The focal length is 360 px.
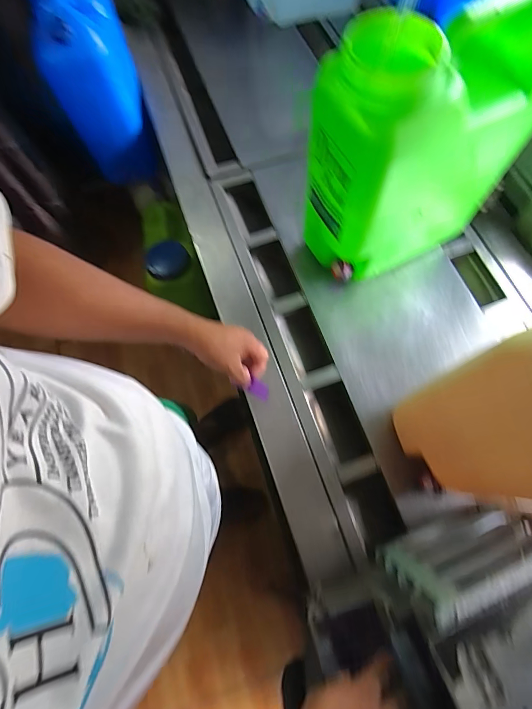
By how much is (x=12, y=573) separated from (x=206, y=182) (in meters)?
0.808

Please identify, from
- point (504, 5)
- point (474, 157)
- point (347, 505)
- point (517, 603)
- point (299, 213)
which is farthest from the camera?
point (299, 213)

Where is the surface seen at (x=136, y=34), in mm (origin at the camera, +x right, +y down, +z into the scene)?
(-366, -915, 994)

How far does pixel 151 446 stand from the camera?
1.000 ft

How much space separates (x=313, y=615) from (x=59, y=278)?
49.5 centimetres

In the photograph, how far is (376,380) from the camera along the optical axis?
2.188 feet

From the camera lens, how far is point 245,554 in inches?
42.48

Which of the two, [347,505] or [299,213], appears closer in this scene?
[347,505]

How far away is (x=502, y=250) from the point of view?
2.421 ft

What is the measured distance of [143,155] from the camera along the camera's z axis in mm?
991

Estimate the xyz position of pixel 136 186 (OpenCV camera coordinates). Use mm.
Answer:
(-390, -512, 1078)

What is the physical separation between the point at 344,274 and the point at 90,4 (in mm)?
849

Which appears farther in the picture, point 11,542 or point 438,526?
point 438,526

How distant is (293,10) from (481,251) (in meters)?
0.934

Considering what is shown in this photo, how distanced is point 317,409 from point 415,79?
518 mm

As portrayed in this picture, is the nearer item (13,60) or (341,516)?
(341,516)

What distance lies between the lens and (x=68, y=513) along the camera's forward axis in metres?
0.234

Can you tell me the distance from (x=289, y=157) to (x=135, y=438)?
75.9cm

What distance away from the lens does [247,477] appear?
3.787 ft

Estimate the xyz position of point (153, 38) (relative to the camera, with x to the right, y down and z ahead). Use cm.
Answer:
(-32.6, -92.6, 101.8)

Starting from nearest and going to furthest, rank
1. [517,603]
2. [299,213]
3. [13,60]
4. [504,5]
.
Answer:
[517,603] < [504,5] < [299,213] < [13,60]

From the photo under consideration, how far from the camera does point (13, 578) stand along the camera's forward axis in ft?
0.678

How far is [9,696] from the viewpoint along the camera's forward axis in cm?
18.5
